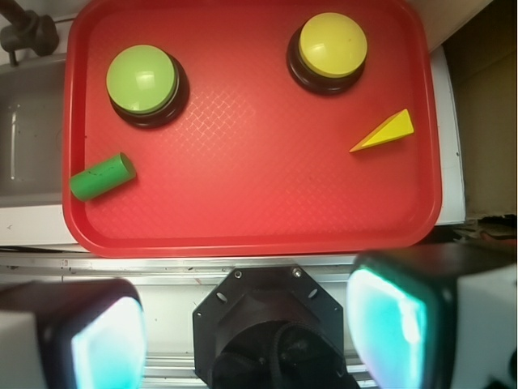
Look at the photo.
If the gripper drifted off the green button @ <144, 83> and ended up over the yellow button @ <330, 49>, which way did it drift, right or left?
right
If the picture were rotated 270 degrees clockwise, would the green cylinder @ <102, 177> appear below or above the yellow button @ <330, 49>?
below
Hit the green cylinder @ <102, 177> sideways toward the nearest side edge of the frame. Which way is that, right or left?
left
Which of the green cylinder @ <102, 177> or the green button @ <144, 83> sits with a smaller gap to the image's upper border?
the green button
Which half of the photo would you search to find the green button @ <144, 83>, right or left?
left
